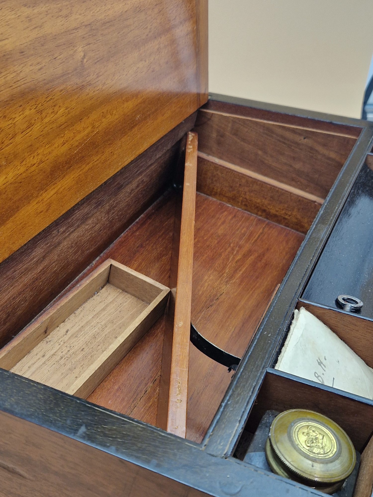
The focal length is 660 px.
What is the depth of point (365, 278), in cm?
43.5
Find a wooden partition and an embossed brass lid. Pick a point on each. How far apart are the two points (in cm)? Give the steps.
Wooden partition: at (269, 161), depth ~ 59.0 cm
Embossed brass lid: at (310, 447), depth ~ 30.9 cm
Gap across the image ~ 17.1 cm
Depth gap = 59.0 - 30.9 = 28.1 cm
Total distance = sqrt(gap across the image**2 + depth gap**2) = sqrt(17.1**2 + 28.1**2) = 32.9 cm
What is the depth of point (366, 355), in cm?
38.2
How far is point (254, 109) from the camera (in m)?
0.577
